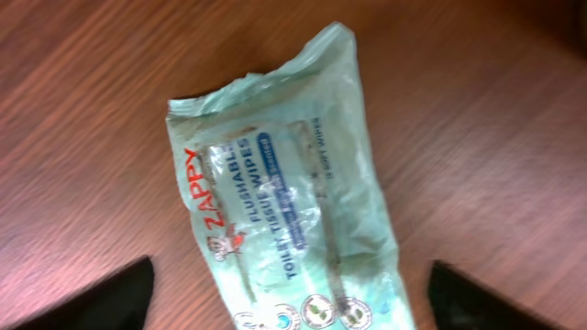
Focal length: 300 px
Quick one: depth of point x=387, y=168?
A) 14.9 cm
B) 7.3 cm
C) 5.1 cm
D) 10.4 cm
=> A) 14.9 cm
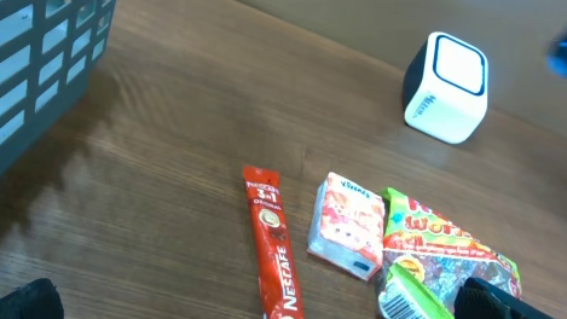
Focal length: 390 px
Quick one: depth of point x=179, y=158?
A) 122.0 cm
B) 31.9 cm
C) 62.4 cm
=> B) 31.9 cm
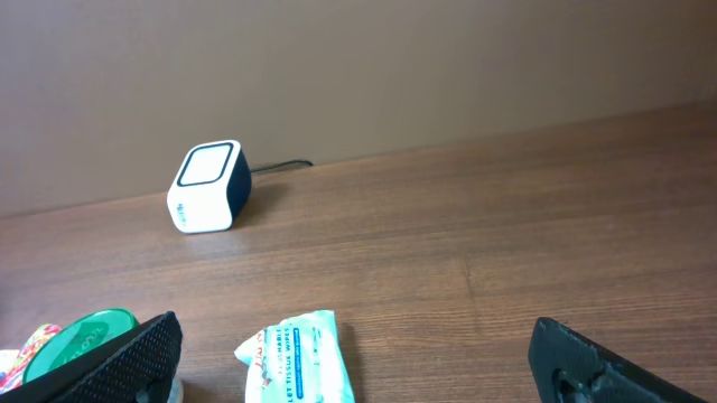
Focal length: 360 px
Quick one: depth of point x=188, y=191?
A) 48.6 cm
B) 76.9 cm
=> A) 48.6 cm
